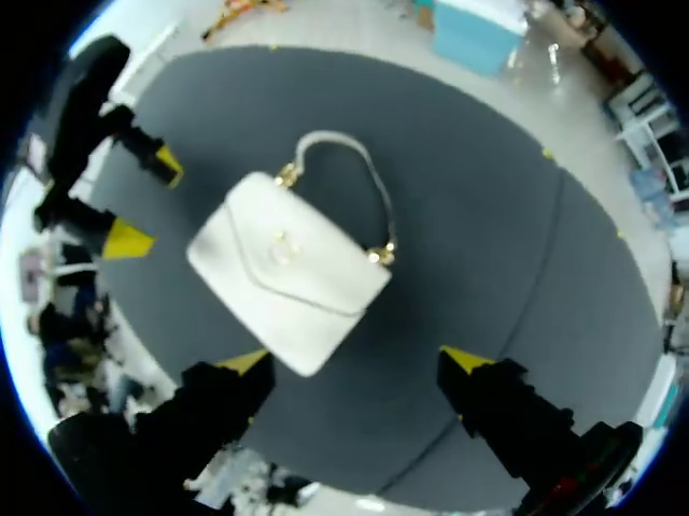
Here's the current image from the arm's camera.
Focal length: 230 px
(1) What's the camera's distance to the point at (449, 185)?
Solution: approximately 25.7cm
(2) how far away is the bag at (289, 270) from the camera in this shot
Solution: approximately 20.8cm
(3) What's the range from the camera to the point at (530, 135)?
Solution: approximately 24.7cm
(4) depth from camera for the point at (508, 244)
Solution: approximately 24.8cm
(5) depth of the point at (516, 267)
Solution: approximately 24.6cm
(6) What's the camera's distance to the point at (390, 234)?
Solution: approximately 26.0cm
